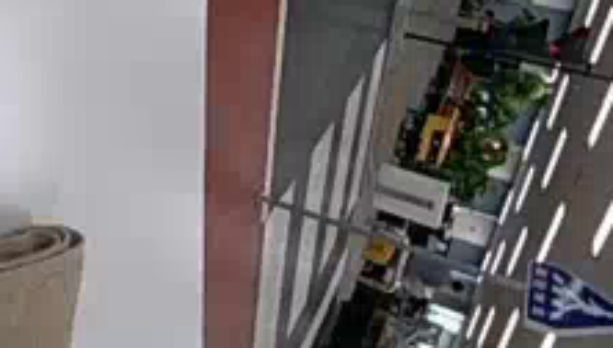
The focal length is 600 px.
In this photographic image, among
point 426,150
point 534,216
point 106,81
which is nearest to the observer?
point 106,81

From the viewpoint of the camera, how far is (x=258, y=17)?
2.93 meters

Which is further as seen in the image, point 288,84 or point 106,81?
point 288,84

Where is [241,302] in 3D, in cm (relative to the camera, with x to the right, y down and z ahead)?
(-45.8, 87.2, 414.4)

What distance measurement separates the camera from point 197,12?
49.1 cm

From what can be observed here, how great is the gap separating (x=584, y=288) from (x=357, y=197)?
13.044ft

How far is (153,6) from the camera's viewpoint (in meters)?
0.42

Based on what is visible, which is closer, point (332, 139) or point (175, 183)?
point (175, 183)

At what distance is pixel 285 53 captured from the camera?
345.1 cm

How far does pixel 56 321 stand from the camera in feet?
1.17

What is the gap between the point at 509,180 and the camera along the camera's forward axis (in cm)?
1180.1

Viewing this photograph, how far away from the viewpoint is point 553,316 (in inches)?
125.00

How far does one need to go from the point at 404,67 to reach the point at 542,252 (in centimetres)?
365.4

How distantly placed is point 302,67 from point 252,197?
87.2cm

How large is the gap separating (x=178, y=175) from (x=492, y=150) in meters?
10.24

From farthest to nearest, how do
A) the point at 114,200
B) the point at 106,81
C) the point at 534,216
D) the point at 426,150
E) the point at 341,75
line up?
the point at 534,216 → the point at 426,150 → the point at 341,75 → the point at 114,200 → the point at 106,81

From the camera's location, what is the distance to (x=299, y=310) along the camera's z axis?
5978 millimetres

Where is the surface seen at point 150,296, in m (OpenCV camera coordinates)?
(-0.151, 0.119, 0.572)

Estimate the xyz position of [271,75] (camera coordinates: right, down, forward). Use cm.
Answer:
(-20.4, -55.9, 339.0)

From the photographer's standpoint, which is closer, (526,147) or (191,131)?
(191,131)

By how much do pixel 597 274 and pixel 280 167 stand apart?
14.037 feet

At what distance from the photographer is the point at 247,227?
3.76 m

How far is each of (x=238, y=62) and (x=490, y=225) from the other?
979.8cm
